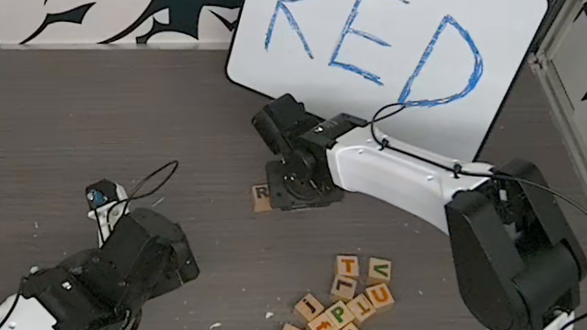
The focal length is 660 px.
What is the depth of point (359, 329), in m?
0.87
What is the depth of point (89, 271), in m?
0.65
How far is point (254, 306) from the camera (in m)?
0.92
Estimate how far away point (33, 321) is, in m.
0.56
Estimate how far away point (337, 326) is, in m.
0.88
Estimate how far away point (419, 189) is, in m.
0.61
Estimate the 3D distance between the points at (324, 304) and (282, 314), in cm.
6.1
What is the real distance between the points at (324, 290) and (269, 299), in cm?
7.8
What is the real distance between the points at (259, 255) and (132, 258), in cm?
37.9
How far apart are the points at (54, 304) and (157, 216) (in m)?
0.14
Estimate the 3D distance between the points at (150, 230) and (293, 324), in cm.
34.6
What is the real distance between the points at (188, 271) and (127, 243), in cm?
16.3
